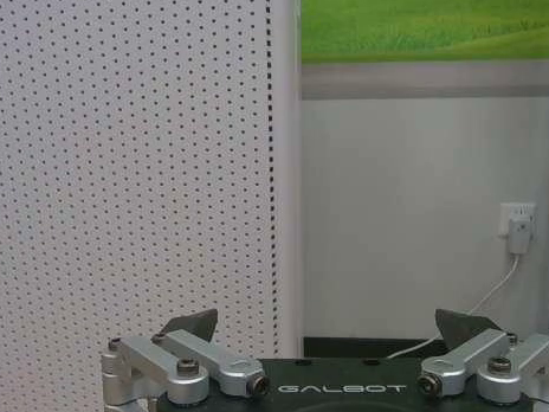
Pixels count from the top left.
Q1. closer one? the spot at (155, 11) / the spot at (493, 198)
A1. the spot at (155, 11)

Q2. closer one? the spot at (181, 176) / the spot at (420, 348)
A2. the spot at (181, 176)

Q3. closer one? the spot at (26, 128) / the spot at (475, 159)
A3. the spot at (26, 128)

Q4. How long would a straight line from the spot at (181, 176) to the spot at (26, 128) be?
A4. 22.4 centimetres

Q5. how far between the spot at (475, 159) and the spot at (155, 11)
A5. 81.0 centimetres

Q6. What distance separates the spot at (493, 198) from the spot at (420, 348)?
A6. 42.9 centimetres

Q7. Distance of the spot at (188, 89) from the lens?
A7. 62.2 centimetres

